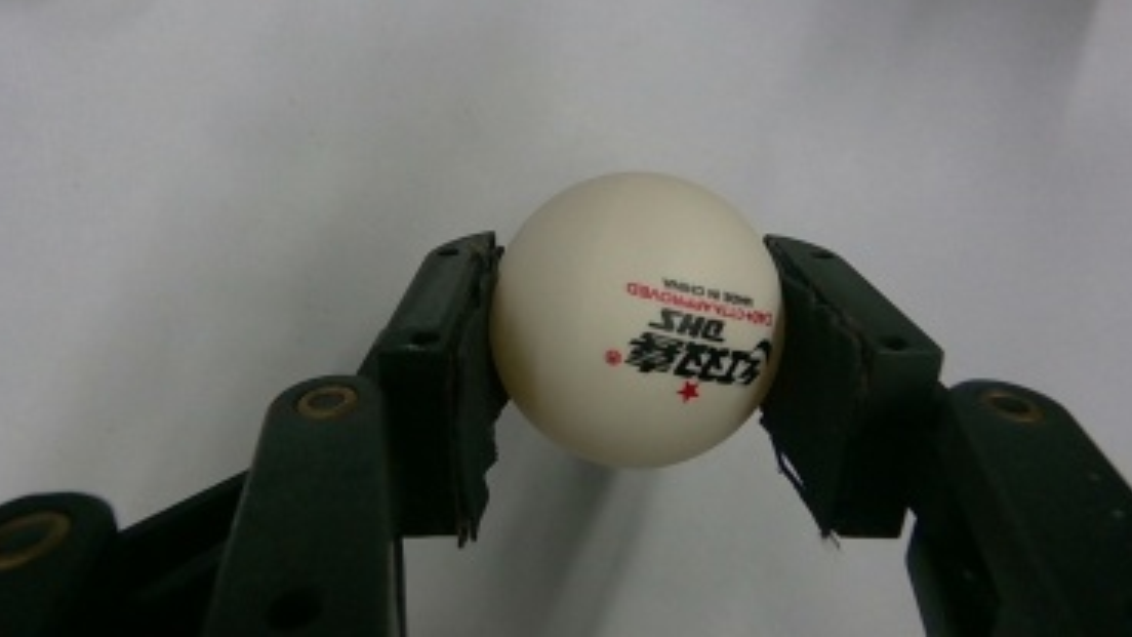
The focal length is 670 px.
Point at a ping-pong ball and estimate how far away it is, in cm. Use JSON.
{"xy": [635, 318], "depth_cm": 6.6}
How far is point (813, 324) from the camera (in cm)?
7.9
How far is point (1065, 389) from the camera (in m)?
0.153
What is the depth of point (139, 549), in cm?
6.1
